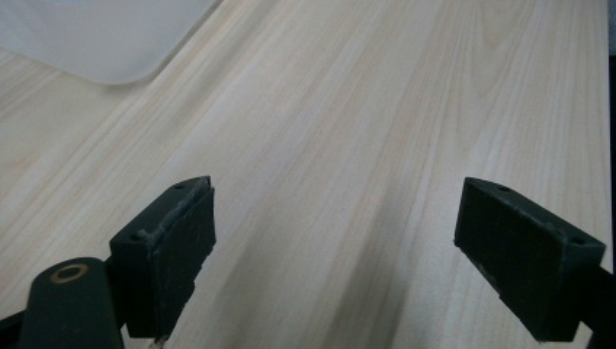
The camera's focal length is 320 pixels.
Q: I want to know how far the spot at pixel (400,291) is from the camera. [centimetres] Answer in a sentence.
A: The spot at pixel (400,291) is at a depth of 12.2 centimetres.
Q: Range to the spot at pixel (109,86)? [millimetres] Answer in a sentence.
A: Looking through the camera, the spot at pixel (109,86) is about 155 millimetres away.
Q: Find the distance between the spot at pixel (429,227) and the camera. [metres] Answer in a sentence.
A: The camera sees the spot at pixel (429,227) at a depth of 0.135 metres.
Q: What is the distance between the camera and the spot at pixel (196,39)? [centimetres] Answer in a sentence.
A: The spot at pixel (196,39) lies at roughly 17.4 centimetres from the camera.
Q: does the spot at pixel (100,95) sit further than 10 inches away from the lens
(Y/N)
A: N
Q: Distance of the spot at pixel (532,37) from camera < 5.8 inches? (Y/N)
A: N
